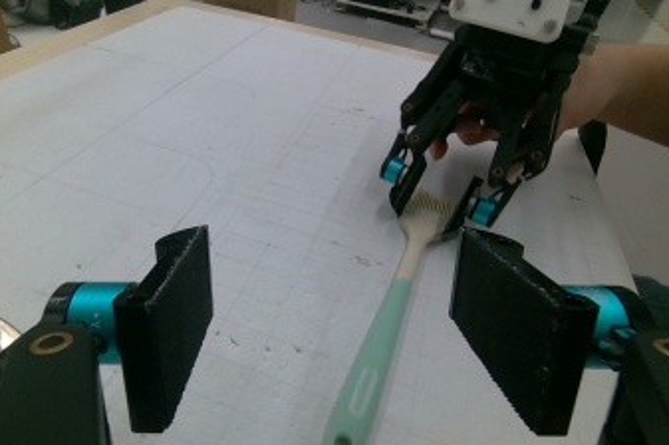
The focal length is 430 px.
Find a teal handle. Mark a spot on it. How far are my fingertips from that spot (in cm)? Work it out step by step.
Where the fingertips would meet: at (328, 266), depth: about 11.4 cm
Teal handle: at (354, 410), depth: about 18.6 cm
Forward = object depth - fingertip depth = 18.6 - 11.4 = 7.2 cm
Right of the fingertips: about 1.7 cm
Down from the fingertips: about 6.7 cm
Distance = sqrt(forward^2 + right^2 + down^2) = sqrt(7.2^2 + 1.7^2 + 6.7^2) = 10.0 cm
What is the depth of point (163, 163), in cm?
30.6
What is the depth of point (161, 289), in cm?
7.5
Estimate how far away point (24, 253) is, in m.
0.23
